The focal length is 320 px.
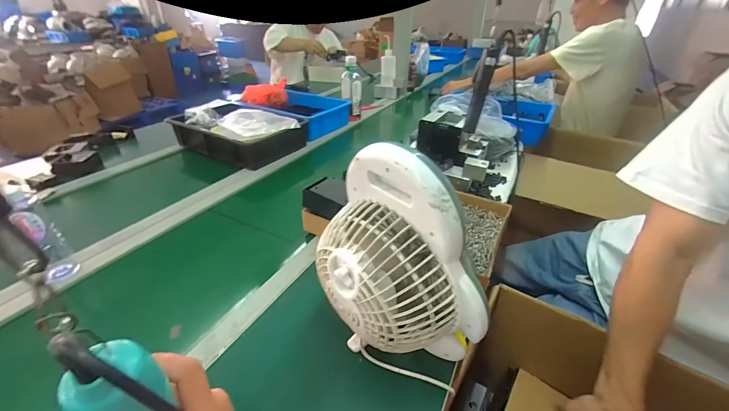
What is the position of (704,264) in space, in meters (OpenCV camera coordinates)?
(0.589, 0.103, 0.551)

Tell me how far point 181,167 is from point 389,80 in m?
1.081

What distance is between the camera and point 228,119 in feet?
3.506

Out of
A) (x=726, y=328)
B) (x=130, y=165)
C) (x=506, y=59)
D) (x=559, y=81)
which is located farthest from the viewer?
(x=506, y=59)

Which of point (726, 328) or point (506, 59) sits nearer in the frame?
point (726, 328)

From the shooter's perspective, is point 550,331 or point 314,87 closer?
point 550,331

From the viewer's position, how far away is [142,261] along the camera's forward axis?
2.288ft

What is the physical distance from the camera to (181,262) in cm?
77.3

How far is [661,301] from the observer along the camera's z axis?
483mm

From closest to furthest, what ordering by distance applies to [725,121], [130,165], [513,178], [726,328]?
1. [725,121]
2. [726,328]
3. [513,178]
4. [130,165]

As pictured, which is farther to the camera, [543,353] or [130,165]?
[130,165]

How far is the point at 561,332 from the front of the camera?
0.608 metres

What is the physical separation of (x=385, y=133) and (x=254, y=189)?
1.065 metres

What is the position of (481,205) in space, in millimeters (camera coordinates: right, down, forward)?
(272, -1, 741)

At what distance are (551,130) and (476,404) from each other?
1335 mm

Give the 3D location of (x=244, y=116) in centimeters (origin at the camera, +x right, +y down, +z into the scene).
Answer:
(-39.6, -29.5, 105.3)

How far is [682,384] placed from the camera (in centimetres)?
53.9

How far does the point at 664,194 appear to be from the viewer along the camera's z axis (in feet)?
1.599

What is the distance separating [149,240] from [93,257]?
0.099 meters

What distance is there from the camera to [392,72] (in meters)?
1.656

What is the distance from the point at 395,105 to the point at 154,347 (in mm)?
1513

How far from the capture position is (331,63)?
82.00 inches

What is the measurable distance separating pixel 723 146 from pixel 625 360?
0.334m
